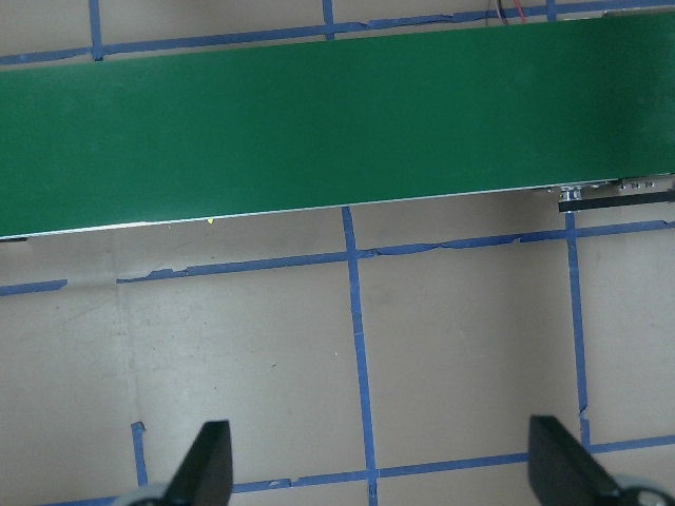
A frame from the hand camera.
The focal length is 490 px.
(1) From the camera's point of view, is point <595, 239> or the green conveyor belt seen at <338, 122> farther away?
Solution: Point <595, 239>
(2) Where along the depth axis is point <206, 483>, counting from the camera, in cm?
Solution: 12.1 cm
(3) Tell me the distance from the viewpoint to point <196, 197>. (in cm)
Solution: 44.2 cm
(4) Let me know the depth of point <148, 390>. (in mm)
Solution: 525 mm
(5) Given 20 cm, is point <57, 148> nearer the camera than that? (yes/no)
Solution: No
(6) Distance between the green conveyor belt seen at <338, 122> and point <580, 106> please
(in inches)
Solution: 8.9 in
